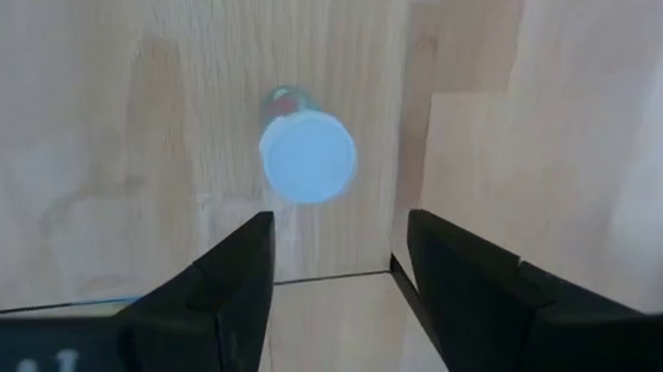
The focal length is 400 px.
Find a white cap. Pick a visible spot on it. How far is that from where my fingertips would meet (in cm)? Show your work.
Where the fingertips would meet: at (341, 232), depth ≈ 10.9 cm
White cap: at (307, 145), depth ≈ 11.0 cm
Forward = object depth − fingertip depth = 11.0 − 10.9 = 0.1 cm
Right of the fingertips ≈ -0.9 cm
Down from the fingertips ≈ -2.4 cm
Distance = √(forward² + right² + down²) = √(0.1² + (-0.9)² + (-2.4)²) = 2.6 cm
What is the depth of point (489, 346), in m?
0.069
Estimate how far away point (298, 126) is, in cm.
10.8
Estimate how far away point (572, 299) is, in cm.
6.1
